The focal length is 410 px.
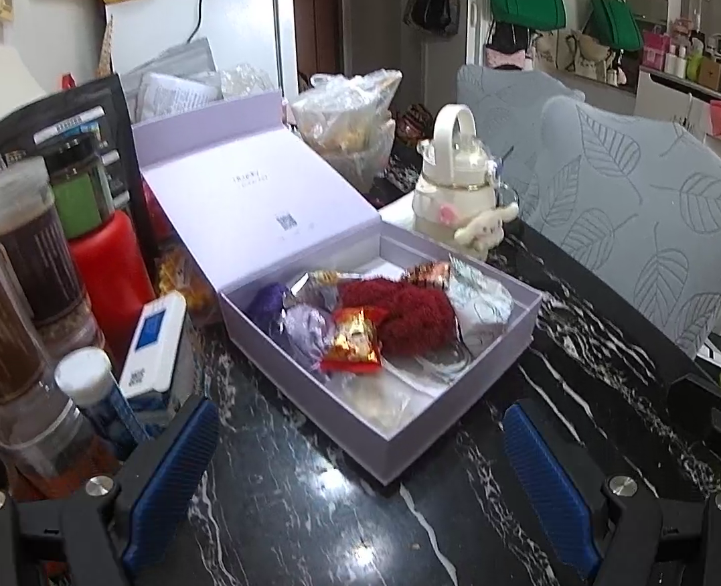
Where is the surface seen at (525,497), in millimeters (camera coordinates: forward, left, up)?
(262, -123, -153)

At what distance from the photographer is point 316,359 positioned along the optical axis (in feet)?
1.131

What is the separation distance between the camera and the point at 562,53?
1913 millimetres

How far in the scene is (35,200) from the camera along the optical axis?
0.193 meters

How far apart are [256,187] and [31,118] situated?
0.277 meters

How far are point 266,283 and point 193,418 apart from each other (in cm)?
31.4

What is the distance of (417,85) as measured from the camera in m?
2.574

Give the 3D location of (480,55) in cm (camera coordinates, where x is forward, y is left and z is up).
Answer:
(178.5, -61.6, 121.2)

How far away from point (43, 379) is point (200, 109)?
1.285 ft

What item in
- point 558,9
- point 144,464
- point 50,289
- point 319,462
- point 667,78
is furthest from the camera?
point 558,9

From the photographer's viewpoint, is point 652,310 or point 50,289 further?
point 652,310

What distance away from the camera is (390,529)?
0.251 m

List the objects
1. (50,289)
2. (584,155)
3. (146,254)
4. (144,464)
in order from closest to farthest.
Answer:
1. (144,464)
2. (50,289)
3. (146,254)
4. (584,155)

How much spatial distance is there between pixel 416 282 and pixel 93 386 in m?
0.309

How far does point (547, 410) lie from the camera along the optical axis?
326mm

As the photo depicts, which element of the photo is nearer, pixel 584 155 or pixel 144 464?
pixel 144 464

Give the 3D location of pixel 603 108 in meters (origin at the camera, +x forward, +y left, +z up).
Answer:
(1.915, -1.422, 1.071)

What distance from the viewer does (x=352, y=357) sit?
1.073 feet

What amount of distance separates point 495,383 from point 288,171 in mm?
348

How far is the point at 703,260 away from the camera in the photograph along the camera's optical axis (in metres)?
0.410

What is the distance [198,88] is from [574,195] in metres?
0.629

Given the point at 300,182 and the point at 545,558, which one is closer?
the point at 545,558

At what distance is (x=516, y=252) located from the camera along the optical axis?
54.0cm
